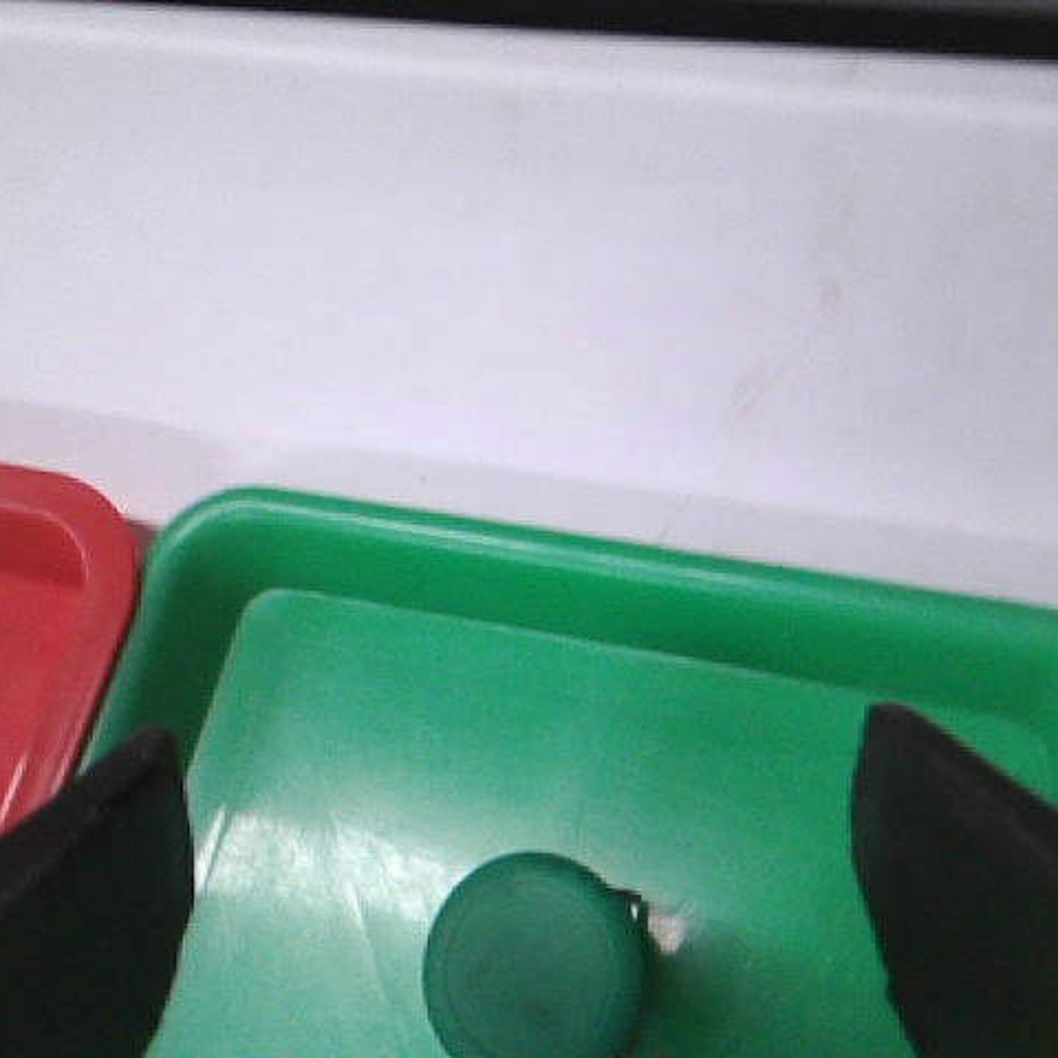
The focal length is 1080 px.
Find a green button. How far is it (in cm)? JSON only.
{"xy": [534, 953], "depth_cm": 18.5}
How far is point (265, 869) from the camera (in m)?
0.273
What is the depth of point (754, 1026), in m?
0.245
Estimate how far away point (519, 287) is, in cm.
33.1
